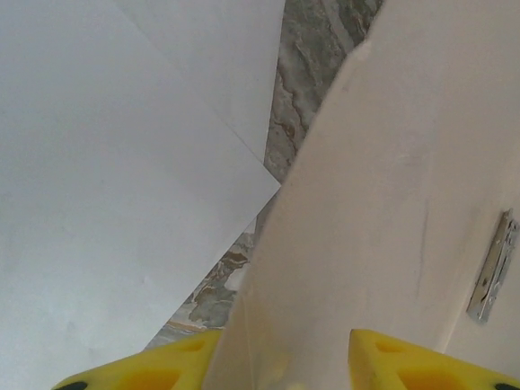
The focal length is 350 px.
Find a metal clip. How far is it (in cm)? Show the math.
Pixel: (492, 274)
Endpoints: (475, 320), (513, 218)
Span in pixels = sqrt((513 - 475)^2 + (320 - 218)^2) = 109 px
True span: about 9.4 cm
Distance = focal length * true span / span in pixels = 350 * 9.4 / 109 = 30.2 cm
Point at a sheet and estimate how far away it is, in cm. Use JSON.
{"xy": [125, 188], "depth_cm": 16.4}
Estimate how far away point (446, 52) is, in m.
0.258
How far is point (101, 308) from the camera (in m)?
0.159
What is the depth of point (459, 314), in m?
0.274
